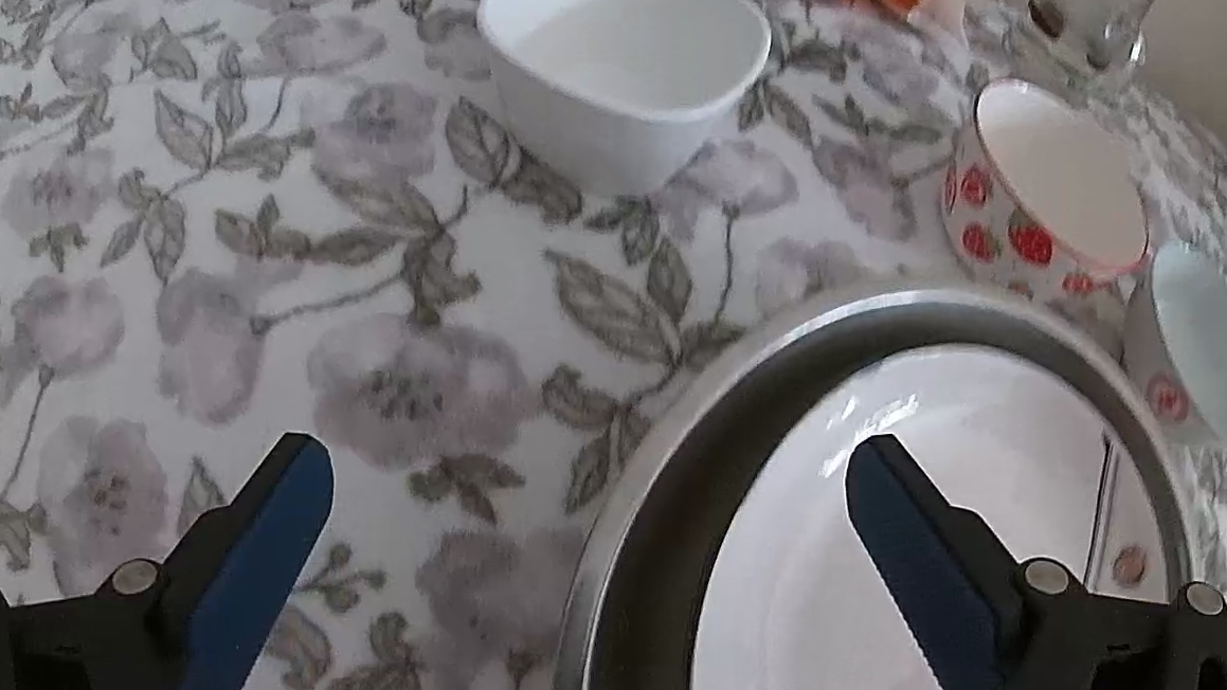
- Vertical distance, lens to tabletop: 209 mm
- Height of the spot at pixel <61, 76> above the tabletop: 0 mm
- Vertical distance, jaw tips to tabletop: 81 mm
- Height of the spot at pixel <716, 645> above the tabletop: 59 mm
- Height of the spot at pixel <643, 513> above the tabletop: 60 mm
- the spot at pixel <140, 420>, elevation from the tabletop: 0 mm
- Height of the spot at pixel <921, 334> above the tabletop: 60 mm
